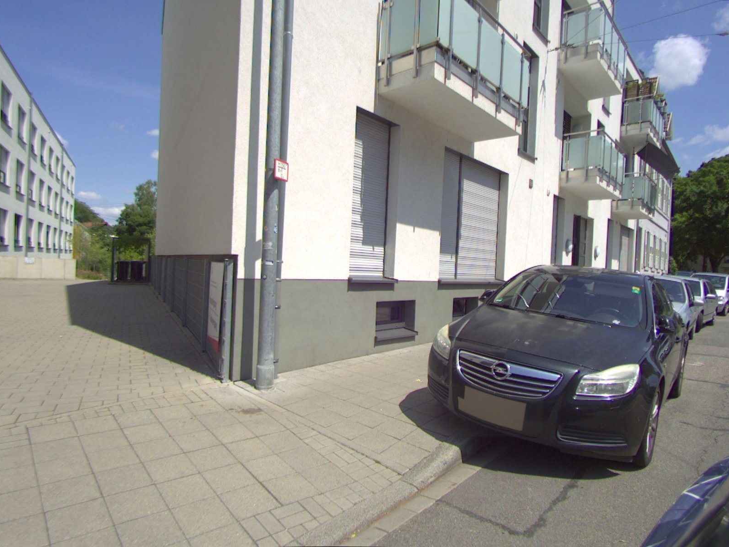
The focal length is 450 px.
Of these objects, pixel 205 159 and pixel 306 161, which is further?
pixel 205 159

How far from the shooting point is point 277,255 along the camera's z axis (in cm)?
476

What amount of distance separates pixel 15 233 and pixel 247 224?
28.8 m

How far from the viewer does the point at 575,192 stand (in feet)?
46.9

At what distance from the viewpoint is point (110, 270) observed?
20331mm

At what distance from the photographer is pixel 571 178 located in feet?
43.0

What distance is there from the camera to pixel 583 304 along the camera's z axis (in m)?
6.29

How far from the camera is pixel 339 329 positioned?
20.5ft

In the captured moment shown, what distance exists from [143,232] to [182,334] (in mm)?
15966

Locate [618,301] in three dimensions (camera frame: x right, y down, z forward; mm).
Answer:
(2904, 312, 5400)

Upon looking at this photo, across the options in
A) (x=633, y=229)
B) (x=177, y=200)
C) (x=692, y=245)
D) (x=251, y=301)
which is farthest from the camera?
(x=692, y=245)

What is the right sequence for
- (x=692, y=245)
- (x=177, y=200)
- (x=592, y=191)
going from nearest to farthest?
(x=177, y=200) < (x=592, y=191) < (x=692, y=245)

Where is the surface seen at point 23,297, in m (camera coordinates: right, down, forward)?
(-10.50, 0.71, 13.23)

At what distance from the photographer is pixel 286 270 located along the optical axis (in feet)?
18.0

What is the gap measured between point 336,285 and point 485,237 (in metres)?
5.03

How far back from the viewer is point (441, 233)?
8.23 metres

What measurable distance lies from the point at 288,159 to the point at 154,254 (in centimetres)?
1400

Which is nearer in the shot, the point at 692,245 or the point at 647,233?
the point at 647,233

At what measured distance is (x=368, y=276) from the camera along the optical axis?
6895 millimetres

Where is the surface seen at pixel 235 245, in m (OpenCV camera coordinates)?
(-1.42, -0.29, 4.87)

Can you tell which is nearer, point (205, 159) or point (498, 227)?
point (205, 159)

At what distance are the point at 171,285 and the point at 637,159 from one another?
807 inches

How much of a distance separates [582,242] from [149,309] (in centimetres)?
1431
